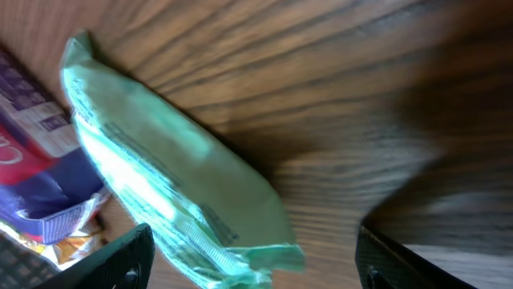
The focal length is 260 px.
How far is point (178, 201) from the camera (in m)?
0.098
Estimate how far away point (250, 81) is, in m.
0.085
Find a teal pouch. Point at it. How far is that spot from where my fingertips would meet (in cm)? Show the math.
Where the fingertips would meet: pixel (253, 238), depth ≈ 9.5 cm
Teal pouch: pixel (189, 189), depth ≈ 9.6 cm
Ahead = object depth - fingertip depth = 9.6 - 9.5 = 0.1 cm
Right of the fingertips ≈ -2.4 cm
Down from the fingertips ≈ -1.8 cm
Total distance = √(ahead² + right² + down²) = √(0.1² + (-2.4)² + (-1.8)²) = 3.0 cm
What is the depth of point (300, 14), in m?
0.067
